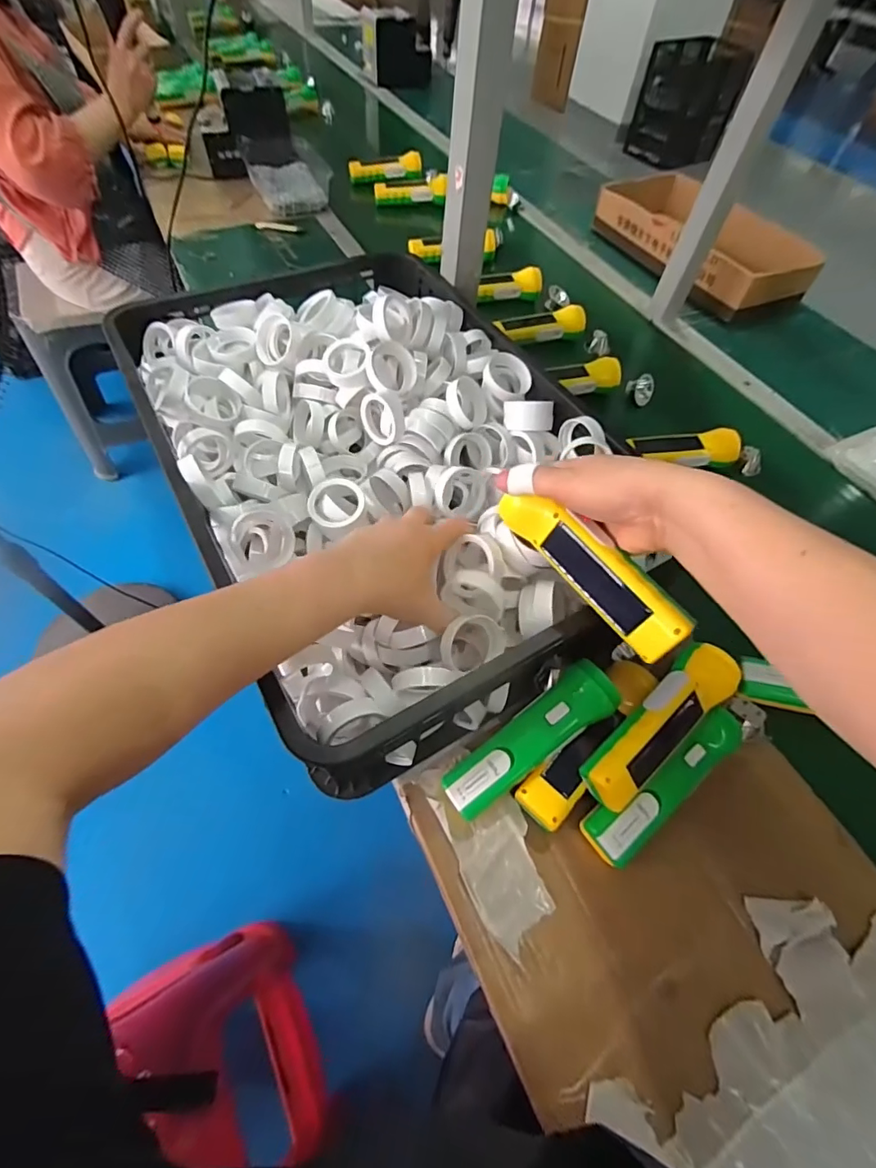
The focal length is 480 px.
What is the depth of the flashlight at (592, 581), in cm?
35.6
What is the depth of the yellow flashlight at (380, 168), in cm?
111.5
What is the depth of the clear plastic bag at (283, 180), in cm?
102.2
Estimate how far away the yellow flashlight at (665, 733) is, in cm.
40.3
